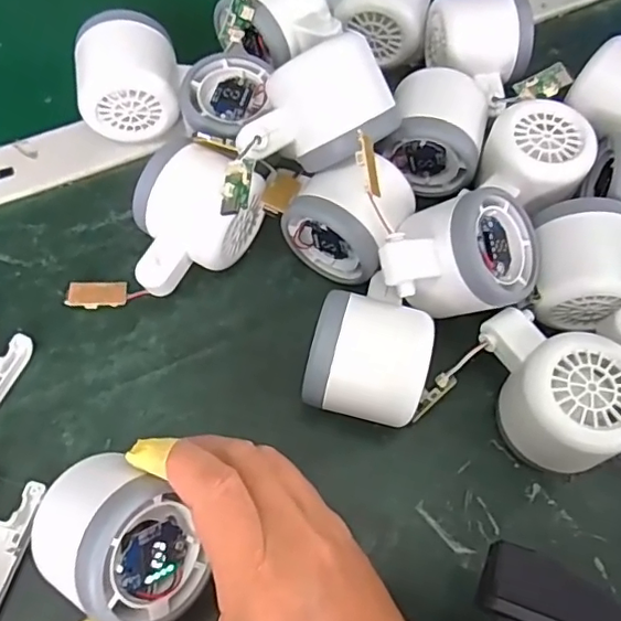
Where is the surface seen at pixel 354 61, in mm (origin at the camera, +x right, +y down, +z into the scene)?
(22, -122, 302)

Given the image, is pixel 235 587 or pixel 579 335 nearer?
pixel 235 587

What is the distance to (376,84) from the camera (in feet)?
1.026

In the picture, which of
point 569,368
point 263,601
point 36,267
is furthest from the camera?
point 36,267

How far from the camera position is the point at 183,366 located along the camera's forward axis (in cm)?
33.5

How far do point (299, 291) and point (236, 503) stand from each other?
161 mm

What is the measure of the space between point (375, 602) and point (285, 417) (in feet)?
0.378

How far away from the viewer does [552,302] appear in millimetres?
314

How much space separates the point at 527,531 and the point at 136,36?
0.341 meters

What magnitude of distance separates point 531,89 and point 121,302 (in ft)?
0.863

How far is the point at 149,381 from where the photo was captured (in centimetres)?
33.1

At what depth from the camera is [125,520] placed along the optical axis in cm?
22.3

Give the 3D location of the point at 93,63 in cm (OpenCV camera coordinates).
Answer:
(-12.5, -14.2, 35.4)

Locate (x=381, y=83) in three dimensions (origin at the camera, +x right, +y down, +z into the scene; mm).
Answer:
(37, -119, 322)

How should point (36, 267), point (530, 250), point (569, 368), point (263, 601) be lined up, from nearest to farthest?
1. point (263, 601)
2. point (569, 368)
3. point (530, 250)
4. point (36, 267)

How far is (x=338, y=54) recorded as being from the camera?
11.88 inches

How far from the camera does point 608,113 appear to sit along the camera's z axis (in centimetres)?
36.5

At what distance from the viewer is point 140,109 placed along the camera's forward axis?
1.200ft

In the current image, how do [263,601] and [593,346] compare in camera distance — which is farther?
[593,346]

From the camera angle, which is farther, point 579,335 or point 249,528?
point 579,335

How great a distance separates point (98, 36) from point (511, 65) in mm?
248

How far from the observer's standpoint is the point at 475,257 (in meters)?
0.290
